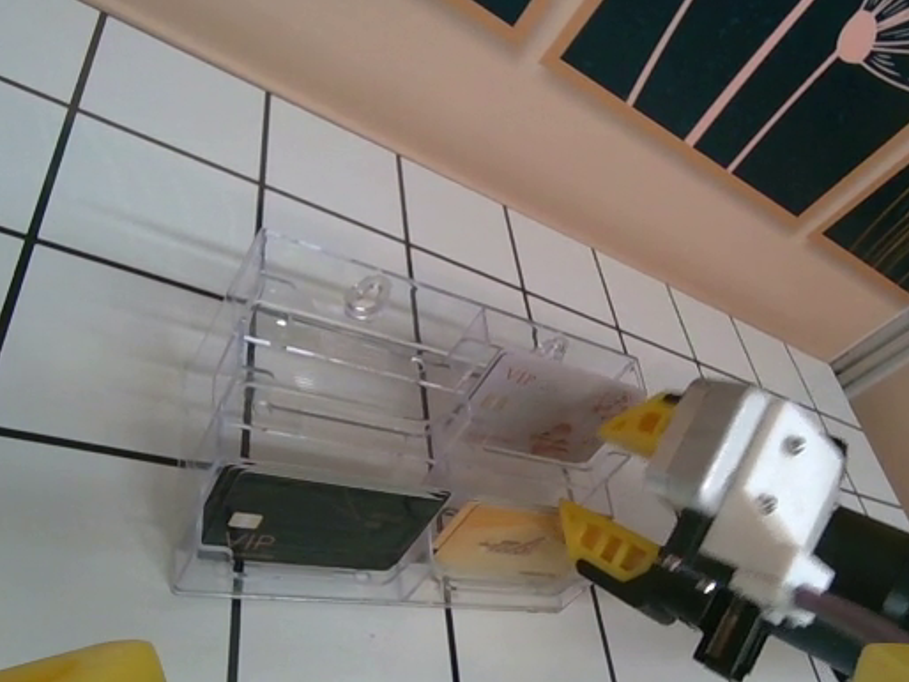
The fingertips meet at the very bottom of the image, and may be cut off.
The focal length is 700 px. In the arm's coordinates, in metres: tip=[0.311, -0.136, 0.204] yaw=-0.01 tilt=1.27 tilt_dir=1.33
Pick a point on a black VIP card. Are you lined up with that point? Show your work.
Black VIP card: at (267, 518)
Where the gripper would land, going straight down: below the image
Gap right in the image ≈ 0.004 m
Gap up in the image ≈ 0.114 m
Image right, in the arm's axes = (cos(yaw), sin(yaw)) = (cos(-0.01), sin(-0.01)) = (1.000, -0.010)
Image up, in the arm's axes = (-sin(yaw), cos(yaw)) = (0.010, 1.000)
Move = gap right × image right + gap up × image up = 0.004 × (1.000, -0.010) + 0.114 × (0.010, 1.000) = (0.005, 0.114) m
Target = tip + move = (0.311, -0.136) + (0.005, 0.114) = (0.316, -0.022) m
Length of the move = √(0.005² + 0.114²) = 0.114 m
Lined up (within 0.02 m)? 0.114 ≥ 0.02, so no
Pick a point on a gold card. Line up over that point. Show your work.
Gold card: at (492, 541)
Where the gripper would land, going straight down: below the image
Gap right in the image ≈ 0.106 m
Gap up in the image ≈ 0.140 m
Image right, in the arm's axes = (cos(yaw), sin(yaw)) = (cos(-0.01), sin(-0.01)) = (1.000, -0.010)
Image up, in the arm's axes = (-sin(yaw), cos(yaw)) = (0.010, 1.000)
Move = gap right × image right + gap up × image up = 0.106 × (1.000, -0.010) + 0.140 × (0.010, 1.000) = (0.107, 0.139) m
Target = tip + move = (0.311, -0.136) + (0.107, 0.139) = (0.418, 0.003) m
Length of the move = √(0.107² + 0.139²) = 0.175 m
Lined up before the move (within 0.02 m)? 0.175 ≥ 0.02, so no
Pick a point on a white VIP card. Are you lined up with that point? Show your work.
White VIP card: at (540, 407)
Where the gripper would land, going straight down: below the image
Gap right in the image ≈ 0.101 m
Gap up in the image ≈ 0.188 m
Image right, in the arm's axes = (cos(yaw), sin(yaw)) = (cos(-0.01), sin(-0.01)) = (1.000, -0.010)
Image up, in the arm's axes = (-sin(yaw), cos(yaw)) = (0.010, 1.000)
Move = gap right × image right + gap up × image up = 0.101 × (1.000, -0.010) + 0.188 × (0.010, 1.000) = (0.103, 0.187) m
Target = tip + move = (0.311, -0.136) + (0.103, 0.187) = (0.414, 0.051) m
Length of the move = √(0.103² + 0.187²) = 0.213 m
Lined up (within 0.02 m)? 0.213 ≥ 0.02, so no
